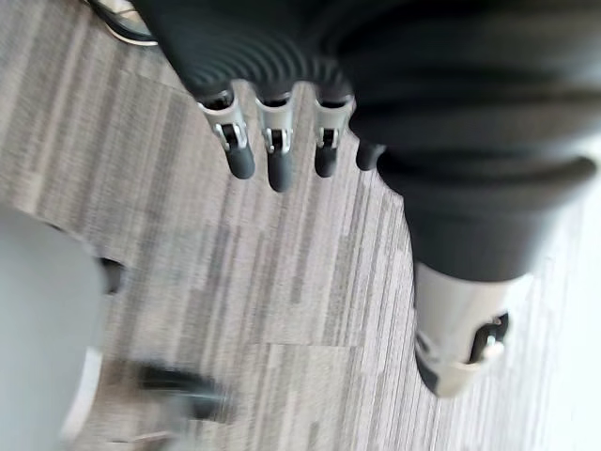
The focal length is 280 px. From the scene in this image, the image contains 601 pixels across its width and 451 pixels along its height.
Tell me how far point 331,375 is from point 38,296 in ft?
2.184

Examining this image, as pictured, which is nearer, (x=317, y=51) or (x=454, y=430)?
(x=317, y=51)

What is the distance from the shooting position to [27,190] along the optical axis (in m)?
0.435

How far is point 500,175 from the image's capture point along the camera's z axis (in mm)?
56

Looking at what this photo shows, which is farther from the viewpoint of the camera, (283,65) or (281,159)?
(281,159)

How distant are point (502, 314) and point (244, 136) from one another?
0.132 metres

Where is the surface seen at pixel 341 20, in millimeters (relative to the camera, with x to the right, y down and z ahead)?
(7, -43, 58)

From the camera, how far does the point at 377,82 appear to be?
6.1 cm

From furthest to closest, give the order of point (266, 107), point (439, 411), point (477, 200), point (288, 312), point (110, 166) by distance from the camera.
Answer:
point (439, 411)
point (288, 312)
point (110, 166)
point (266, 107)
point (477, 200)

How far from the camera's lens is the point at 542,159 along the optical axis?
0.175 feet

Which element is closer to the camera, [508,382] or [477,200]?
[477,200]

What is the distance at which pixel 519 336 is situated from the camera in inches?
43.27

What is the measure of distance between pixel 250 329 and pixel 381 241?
1.353 ft

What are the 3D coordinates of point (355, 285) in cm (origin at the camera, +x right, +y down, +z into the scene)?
(12.1, 13.4, 74.1)

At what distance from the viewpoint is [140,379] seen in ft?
1.646

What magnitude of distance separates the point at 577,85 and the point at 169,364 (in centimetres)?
62.4

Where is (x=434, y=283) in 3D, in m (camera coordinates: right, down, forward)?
(0.033, 0.013, 0.075)

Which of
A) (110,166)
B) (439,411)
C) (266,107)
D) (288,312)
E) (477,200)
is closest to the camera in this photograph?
(477,200)

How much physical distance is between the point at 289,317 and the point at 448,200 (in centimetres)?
62.3

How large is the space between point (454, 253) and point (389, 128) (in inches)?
1.30

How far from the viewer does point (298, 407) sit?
664mm

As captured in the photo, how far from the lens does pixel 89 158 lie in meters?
0.470

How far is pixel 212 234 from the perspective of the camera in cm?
56.1
